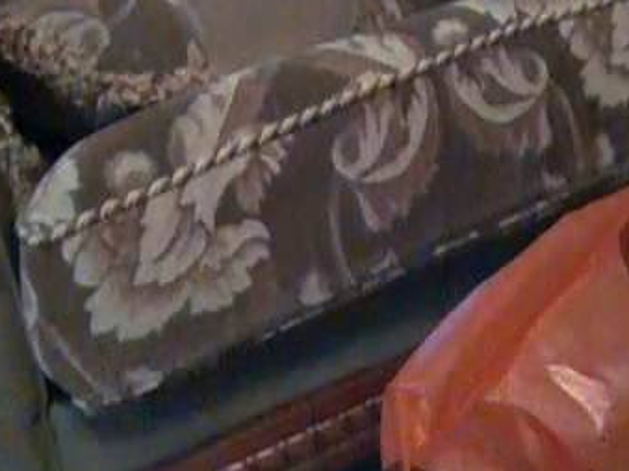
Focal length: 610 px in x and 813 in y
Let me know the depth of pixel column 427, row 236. Approximately 695 millimetres.
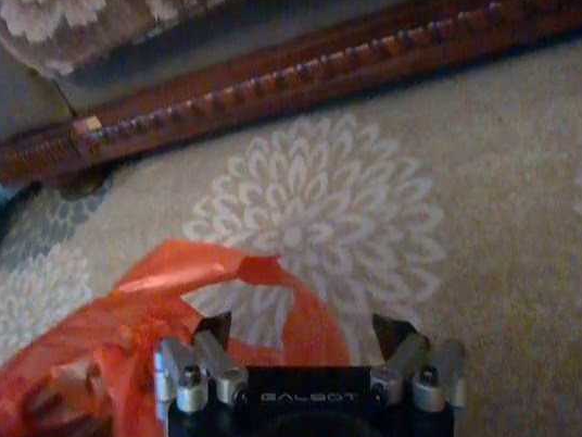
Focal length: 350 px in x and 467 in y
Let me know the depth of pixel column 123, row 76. Approximately 610 millimetres.
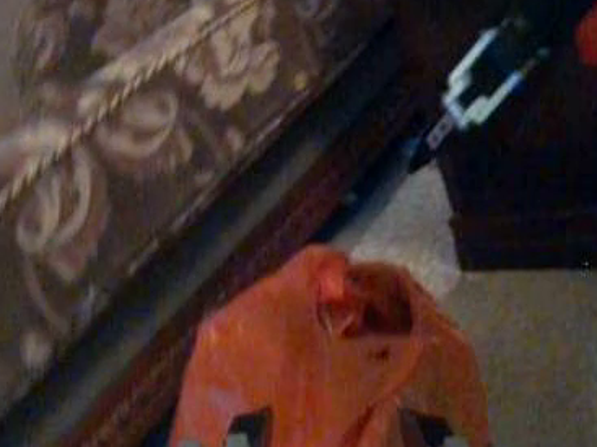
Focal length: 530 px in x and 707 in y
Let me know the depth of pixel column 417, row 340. Approximately 336 millimetres.
